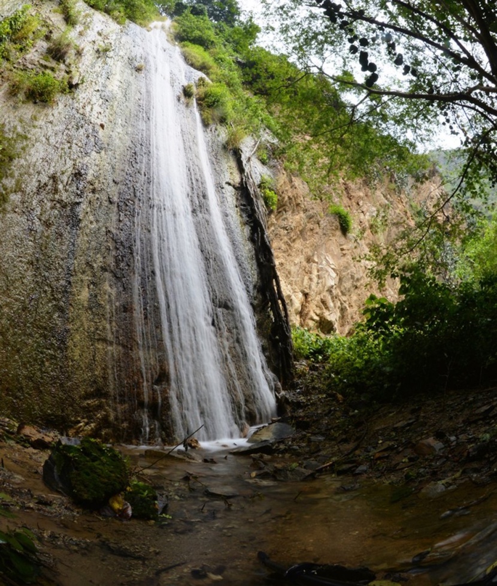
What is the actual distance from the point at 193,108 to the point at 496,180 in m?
9.37

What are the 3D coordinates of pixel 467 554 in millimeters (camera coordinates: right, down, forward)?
(1112, 1325, 2434)

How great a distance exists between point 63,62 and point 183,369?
791 centimetres

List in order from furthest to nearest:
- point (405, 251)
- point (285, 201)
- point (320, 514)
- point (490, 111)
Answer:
point (285, 201) > point (405, 251) > point (490, 111) > point (320, 514)

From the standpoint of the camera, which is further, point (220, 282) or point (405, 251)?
point (220, 282)

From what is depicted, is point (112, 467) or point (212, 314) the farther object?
point (212, 314)

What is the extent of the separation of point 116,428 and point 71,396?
85 centimetres

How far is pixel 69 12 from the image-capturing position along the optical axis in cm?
1277

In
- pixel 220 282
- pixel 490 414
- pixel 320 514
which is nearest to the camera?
pixel 320 514

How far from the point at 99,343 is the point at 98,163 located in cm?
417

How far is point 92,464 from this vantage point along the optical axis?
416 centimetres

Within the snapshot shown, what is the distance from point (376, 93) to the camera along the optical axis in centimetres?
750

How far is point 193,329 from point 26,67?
665 centimetres

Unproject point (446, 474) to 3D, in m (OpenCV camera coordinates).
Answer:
(1.79, 1.64, 4.33)

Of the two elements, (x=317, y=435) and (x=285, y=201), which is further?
(x=285, y=201)

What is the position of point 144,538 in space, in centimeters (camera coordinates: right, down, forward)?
(-77, 181, 353)

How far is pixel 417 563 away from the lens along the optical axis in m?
2.61

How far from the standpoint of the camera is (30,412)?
6.75 meters

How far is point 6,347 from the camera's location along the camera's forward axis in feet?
22.6

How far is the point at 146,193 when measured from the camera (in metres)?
10.8

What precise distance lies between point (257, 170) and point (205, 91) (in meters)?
2.99

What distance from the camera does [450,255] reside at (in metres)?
23.5

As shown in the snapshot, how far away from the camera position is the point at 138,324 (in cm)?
873
